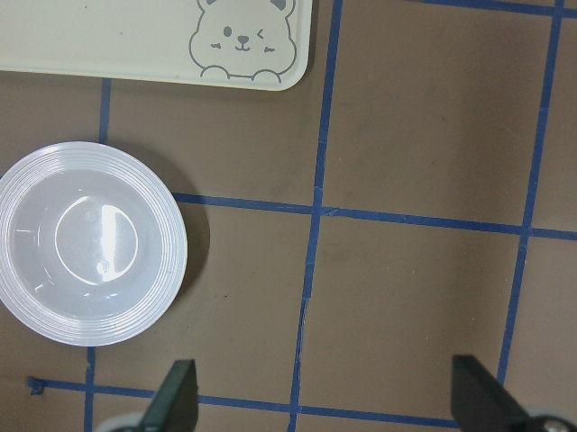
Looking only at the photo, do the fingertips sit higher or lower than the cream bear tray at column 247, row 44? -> lower
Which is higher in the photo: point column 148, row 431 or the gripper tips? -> the gripper tips
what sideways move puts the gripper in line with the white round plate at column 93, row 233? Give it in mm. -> 236 millimeters left
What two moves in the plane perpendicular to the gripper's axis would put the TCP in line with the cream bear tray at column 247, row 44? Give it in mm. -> 59 millimeters left and 210 millimeters up
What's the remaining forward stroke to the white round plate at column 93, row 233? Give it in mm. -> 316 millimeters
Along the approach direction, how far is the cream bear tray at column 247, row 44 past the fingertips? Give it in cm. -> 31.8 centimeters
